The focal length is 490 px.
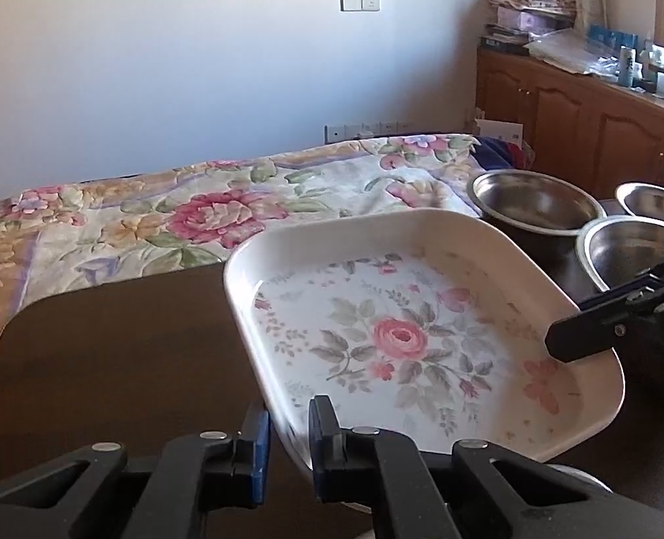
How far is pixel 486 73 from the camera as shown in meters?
2.03

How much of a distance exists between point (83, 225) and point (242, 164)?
1.474ft

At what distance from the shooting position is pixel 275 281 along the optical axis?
220 mm

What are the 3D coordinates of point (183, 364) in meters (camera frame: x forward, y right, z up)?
(0.292, -0.092, -0.059)

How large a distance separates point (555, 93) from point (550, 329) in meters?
1.77

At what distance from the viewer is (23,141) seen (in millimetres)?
1651

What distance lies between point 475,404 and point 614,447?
0.13m

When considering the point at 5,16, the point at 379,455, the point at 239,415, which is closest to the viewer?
the point at 379,455

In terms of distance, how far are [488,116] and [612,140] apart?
75.7cm

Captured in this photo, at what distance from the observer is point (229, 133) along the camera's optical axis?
6.331 ft

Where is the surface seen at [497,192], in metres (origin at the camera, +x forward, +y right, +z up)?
(0.435, 0.154, 0.072)

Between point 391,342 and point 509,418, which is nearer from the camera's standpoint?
point 509,418

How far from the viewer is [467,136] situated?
1.37 m

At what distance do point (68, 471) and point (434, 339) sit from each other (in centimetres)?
15.9

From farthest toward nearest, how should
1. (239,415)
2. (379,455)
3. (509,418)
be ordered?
(239,415)
(509,418)
(379,455)

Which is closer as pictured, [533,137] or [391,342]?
[391,342]

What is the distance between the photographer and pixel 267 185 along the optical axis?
46.33 inches

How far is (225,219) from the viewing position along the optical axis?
1025 mm

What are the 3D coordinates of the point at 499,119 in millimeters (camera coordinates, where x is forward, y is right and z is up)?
(2016, 743, 666)

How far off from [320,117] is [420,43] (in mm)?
559

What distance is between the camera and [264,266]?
22.0cm

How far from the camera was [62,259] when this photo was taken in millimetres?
863

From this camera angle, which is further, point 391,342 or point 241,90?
point 241,90
